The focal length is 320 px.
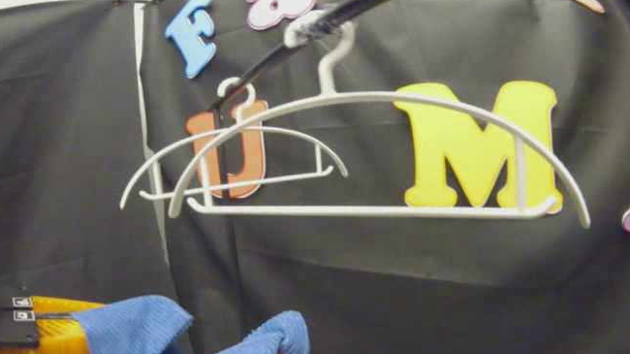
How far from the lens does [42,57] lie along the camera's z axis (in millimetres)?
682

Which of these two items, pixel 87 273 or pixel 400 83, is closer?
pixel 400 83

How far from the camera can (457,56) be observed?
571 millimetres

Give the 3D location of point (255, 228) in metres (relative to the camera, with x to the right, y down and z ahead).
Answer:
(-0.160, 0.157, 0.813)

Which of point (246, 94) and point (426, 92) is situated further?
point (246, 94)

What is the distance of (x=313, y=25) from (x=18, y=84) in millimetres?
1060

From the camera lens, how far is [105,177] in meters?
0.852

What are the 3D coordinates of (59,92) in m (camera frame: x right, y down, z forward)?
(-0.832, -0.392, 0.761)

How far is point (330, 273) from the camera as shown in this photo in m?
0.723

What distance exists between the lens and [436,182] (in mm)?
613

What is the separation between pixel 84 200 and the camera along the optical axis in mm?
847

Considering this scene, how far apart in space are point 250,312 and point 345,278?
0.334 metres

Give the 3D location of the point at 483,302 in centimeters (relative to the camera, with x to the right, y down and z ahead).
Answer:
(39.9, 28.8, 57.4)

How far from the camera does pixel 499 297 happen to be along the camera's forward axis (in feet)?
1.821

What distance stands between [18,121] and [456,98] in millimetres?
1243

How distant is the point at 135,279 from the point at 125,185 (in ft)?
1.231

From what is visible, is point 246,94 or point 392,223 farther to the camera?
point 246,94

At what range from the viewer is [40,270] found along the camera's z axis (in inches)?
27.10

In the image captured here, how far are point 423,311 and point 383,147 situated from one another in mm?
433

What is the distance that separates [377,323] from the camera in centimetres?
68.3

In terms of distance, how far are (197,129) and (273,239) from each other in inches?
17.42
